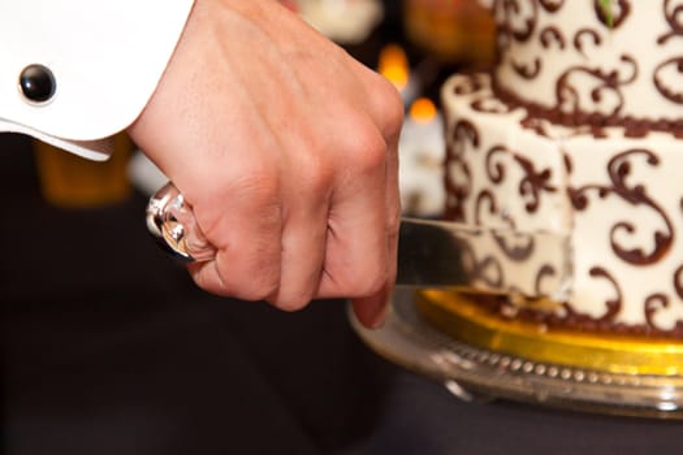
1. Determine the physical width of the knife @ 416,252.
Just about 29mm.
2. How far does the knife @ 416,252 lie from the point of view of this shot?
Looks like 804mm.
